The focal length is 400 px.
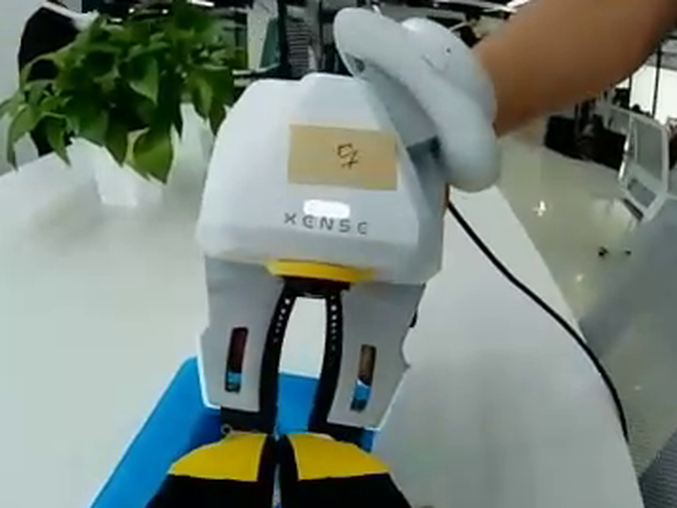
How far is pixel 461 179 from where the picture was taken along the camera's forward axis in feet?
0.346

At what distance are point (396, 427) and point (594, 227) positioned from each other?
10.208 ft

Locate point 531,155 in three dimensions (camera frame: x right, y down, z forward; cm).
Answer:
(242.3, -119.4, 448.5)

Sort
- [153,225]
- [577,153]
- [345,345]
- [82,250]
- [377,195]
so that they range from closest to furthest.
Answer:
[377,195] → [345,345] → [82,250] → [153,225] → [577,153]

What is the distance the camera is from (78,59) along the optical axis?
42.5cm

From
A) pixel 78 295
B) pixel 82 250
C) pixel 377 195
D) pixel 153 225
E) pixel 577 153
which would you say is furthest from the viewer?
pixel 577 153

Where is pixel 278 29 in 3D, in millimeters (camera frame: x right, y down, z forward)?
(-251, -1069, 1693)

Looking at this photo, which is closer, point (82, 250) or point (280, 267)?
point (280, 267)

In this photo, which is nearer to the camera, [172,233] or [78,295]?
[78,295]

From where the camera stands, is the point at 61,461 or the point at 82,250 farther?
the point at 82,250

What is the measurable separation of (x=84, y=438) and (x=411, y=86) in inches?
11.35

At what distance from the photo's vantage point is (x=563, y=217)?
9.166ft

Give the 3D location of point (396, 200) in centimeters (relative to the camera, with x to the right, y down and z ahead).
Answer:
(1.3, -1.2, 9.0)

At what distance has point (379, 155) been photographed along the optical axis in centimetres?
9.1

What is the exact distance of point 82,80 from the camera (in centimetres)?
41.7

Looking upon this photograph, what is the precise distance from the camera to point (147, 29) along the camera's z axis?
1.538ft

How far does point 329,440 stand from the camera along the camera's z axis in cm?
10.6

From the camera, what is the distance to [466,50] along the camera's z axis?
91mm

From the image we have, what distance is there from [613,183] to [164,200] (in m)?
4.831

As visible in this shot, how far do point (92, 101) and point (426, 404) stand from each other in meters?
0.515

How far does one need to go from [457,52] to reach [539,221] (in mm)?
2978

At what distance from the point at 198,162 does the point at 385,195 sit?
795 millimetres

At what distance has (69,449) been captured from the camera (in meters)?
0.208
